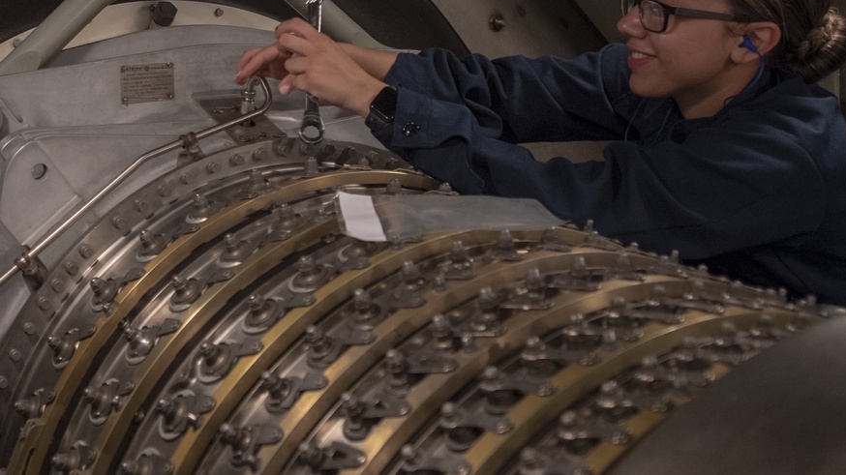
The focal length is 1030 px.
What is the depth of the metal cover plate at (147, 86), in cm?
124.6
